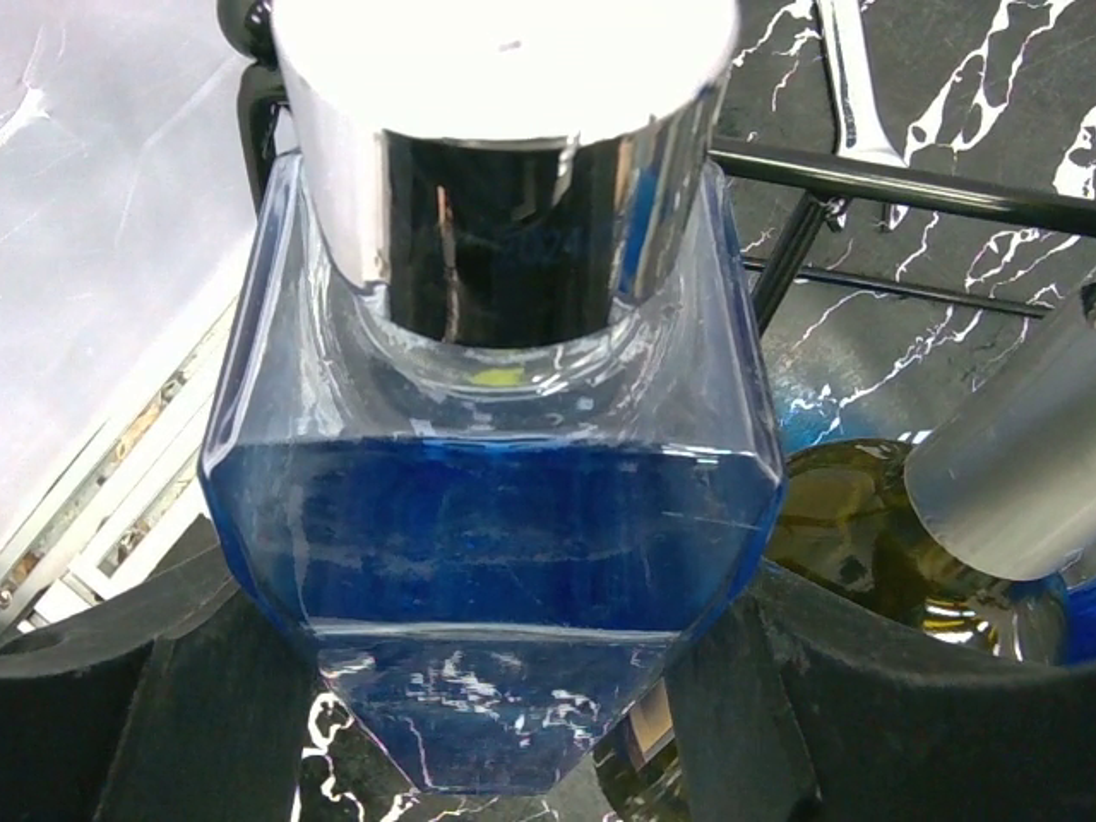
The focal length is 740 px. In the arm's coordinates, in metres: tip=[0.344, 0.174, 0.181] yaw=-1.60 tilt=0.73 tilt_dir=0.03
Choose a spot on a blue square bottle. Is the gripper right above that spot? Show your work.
Blue square bottle: at (492, 548)
Where the gripper would land: (490, 506)
Offset right in the image: about 0.005 m
Offset up in the image: about 0.015 m, ignoring height (the point only appears below the landing spot because of the viewpoint)
Image right, in the arm's axes = (cos(yaw), sin(yaw)) = (cos(-1.60), sin(-1.60)) = (-0.029, -1.000)
Image up, in the arm's axes = (-sin(yaw), cos(yaw)) = (1.000, -0.029)
Move = offset right * image right + offset up * image up = 0.005 * (-0.029, -1.000) + 0.015 * (1.000, -0.029) = (0.015, -0.005) m
New position = tip + move = (0.344, 0.174) + (0.015, -0.005) = (0.359, 0.169) m
Distance to move = sqrt(0.015^2 + (-0.005)^2) = 0.016 m
Lined up (within 0.02 m)? 0.016 < 0.02, so yes
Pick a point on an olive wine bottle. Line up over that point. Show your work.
Olive wine bottle: at (843, 518)
Where the gripper would land: (490, 506)
Offset right in the image: about 0.071 m
Offset up in the image: about -0.002 m
Image right, in the arm's axes = (cos(yaw), sin(yaw)) = (cos(-1.60), sin(-1.60)) = (-0.029, -1.000)
Image up, in the arm's axes = (-sin(yaw), cos(yaw)) = (1.000, -0.029)
Move = offset right * image right + offset up * image up = 0.071 * (-0.029, -1.000) + (-0.002) * (1.000, -0.029) = (-0.004, -0.071) m
New position = tip + move = (0.344, 0.174) + (-0.004, -0.071) = (0.340, 0.103) m
Distance to move = sqrt((-0.004)^2 + (-0.071)^2) = 0.071 m
Lined up already (within 0.02 m)? 0.071 >= 0.02, so no
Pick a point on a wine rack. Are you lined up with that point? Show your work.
Wine rack: at (920, 187)
Where the gripper would land: (490, 506)
Offset right in the image: about 0.063 m
Offset up in the image: about 0.057 m
Image right, in the arm's axes = (cos(yaw), sin(yaw)) = (cos(-1.60), sin(-1.60)) = (-0.029, -1.000)
Image up, in the arm's axes = (-sin(yaw), cos(yaw)) = (1.000, -0.029)
Move = offset right * image right + offset up * image up = 0.063 * (-0.029, -1.000) + 0.057 * (1.000, -0.029) = (0.055, -0.065) m
New position = tip + move = (0.344, 0.174) + (0.055, -0.065) = (0.399, 0.109) m
Distance to move = sqrt(0.055^2 + (-0.065)^2) = 0.085 m
Lined up (within 0.02 m)? 0.085 >= 0.02, so no
